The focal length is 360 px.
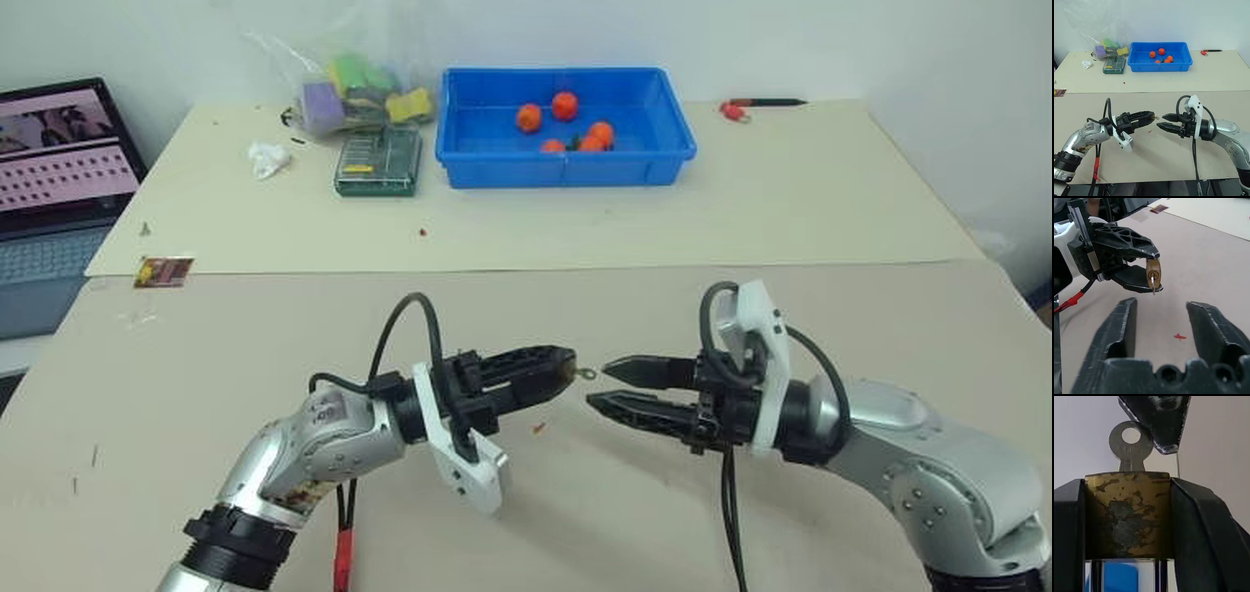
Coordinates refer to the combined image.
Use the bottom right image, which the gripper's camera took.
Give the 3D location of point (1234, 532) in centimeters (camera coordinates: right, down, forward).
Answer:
(1.6, 0.7, 7.4)

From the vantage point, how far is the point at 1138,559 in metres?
0.09

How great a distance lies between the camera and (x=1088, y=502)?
0.296 ft

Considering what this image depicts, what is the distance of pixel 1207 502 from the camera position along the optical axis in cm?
8.2

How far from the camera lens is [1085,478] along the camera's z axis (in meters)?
0.09

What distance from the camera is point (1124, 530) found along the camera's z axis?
0.09 meters

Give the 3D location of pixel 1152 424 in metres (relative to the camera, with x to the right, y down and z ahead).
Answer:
(0.000, -0.020, 0.104)

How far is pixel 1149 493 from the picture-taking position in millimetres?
92

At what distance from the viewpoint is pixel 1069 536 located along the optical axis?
0.07 m

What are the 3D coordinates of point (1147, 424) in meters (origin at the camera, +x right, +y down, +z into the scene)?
(-0.001, -0.020, 0.105)

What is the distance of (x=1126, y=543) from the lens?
0.09 metres

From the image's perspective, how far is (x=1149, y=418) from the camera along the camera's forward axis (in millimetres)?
104
